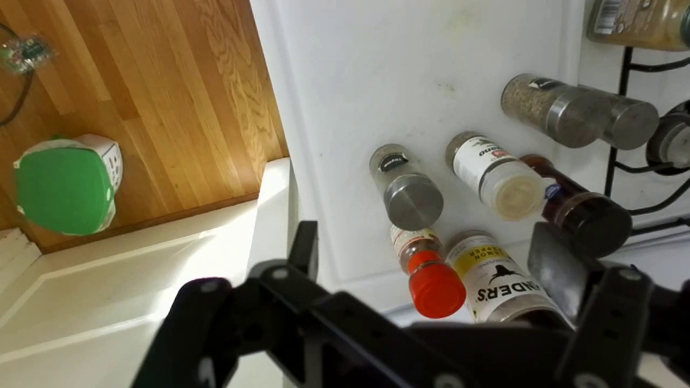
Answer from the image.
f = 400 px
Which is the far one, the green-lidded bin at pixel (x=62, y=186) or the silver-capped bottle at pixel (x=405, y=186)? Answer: As for the green-lidded bin at pixel (x=62, y=186) and the silver-capped bottle at pixel (x=405, y=186), the farther away is the green-lidded bin.
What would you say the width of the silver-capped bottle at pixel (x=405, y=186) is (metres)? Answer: From the image, the width of the silver-capped bottle at pixel (x=405, y=186) is estimated at 0.039 metres.
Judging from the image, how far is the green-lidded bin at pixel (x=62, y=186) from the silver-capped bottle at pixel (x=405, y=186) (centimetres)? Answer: In the real scene, the green-lidded bin at pixel (x=62, y=186) and the silver-capped bottle at pixel (x=405, y=186) are separated by 117.5 centimetres, point to point.
